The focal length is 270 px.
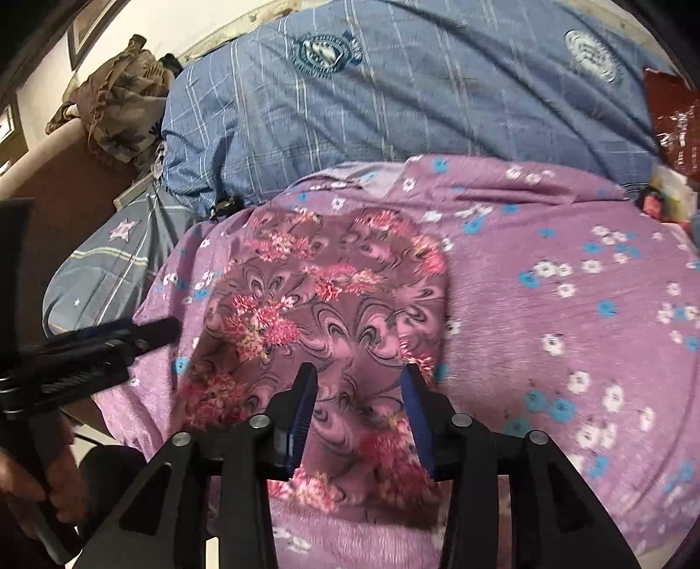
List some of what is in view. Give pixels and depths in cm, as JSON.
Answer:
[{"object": "blue checked blanket", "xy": [416, 96], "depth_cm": 34.9}, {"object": "purple flowered sheet", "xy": [547, 307], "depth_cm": 19.8}]

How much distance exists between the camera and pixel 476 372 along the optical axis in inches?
7.19

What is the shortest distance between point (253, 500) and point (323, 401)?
10.8 centimetres

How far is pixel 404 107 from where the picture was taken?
0.365m

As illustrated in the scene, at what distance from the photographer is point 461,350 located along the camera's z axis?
196 mm

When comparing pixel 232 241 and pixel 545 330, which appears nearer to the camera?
pixel 545 330

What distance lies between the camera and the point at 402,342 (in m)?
0.171

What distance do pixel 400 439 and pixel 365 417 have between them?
0.025 meters

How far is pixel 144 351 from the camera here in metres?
0.109

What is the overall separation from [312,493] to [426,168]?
0.400 m

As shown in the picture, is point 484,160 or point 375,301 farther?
point 484,160

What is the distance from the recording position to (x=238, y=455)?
0.061m

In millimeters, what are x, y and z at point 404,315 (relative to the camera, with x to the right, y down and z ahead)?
(34, 10, 183)

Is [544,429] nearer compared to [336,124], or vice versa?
[544,429]

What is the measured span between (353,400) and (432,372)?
2.01 inches

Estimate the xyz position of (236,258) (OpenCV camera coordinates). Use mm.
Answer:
(-124, -44, 262)

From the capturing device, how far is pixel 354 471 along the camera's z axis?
128 mm

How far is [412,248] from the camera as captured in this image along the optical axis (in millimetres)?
231
